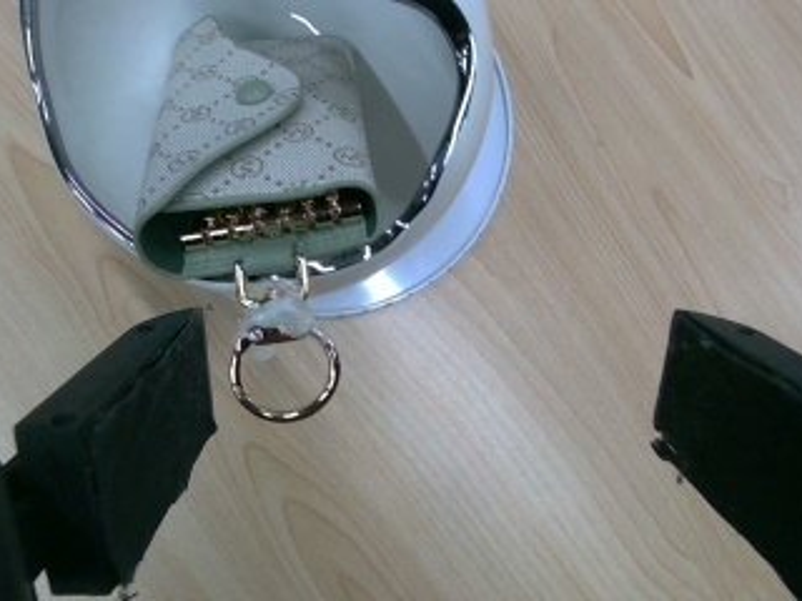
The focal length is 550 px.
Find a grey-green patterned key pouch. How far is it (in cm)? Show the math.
Location: (259, 181)
Opposite edges: (151, 147), (367, 147)
Size in the image = 367 - 151 = 216 px
Physical size: about 5.8 cm
Depth = focal length * physical size / size in the image = 550 * 5.8 / 216 = 14.8 cm
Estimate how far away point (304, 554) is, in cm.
22.6
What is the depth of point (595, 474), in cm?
24.8
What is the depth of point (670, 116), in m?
0.266
